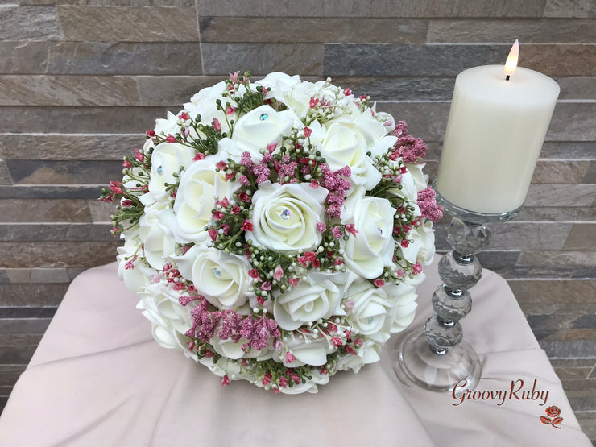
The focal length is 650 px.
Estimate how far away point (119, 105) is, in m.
0.605
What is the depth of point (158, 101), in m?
0.603
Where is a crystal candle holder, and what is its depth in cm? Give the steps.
Position in the image: (449, 307)
Edges: (428, 389), (473, 212)
Size in the image = √((473 − 428)² + (389 − 212)²) = 183 px
Physical size ≈ 15.5 cm
Distance = focal length × physical size ÷ size in the image = 650 × 15.5 ÷ 183 = 55.1 cm
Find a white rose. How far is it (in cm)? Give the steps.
Position in the image: (369, 234)
Edges: (361, 188), (370, 279)
Size in the image = √((370 − 361)² + (279 − 188)²) = 91 px
Physical size ≈ 6.0 cm
Distance = focal length × physical size ÷ size in the image = 650 × 6.0 ÷ 91 = 42.9 cm
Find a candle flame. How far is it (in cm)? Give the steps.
Position in the image: (512, 60)
Edges: (507, 78), (517, 39)
Size in the image = √((517 − 507)² + (78 − 39)²) = 40 px
Physical size ≈ 2.7 cm
Distance = focal length × physical size ÷ size in the image = 650 × 2.7 ÷ 40 = 43.9 cm
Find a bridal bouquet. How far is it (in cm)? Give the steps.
Position in the image: (275, 229)
Edges: (113, 217), (432, 242)
Size in the image = √((432 − 113)² + (242 − 217)²) = 320 px
Physical size ≈ 21.4 cm
Distance = focal length × physical size ÷ size in the image = 650 × 21.4 ÷ 320 = 43.5 cm
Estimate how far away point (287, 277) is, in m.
0.411
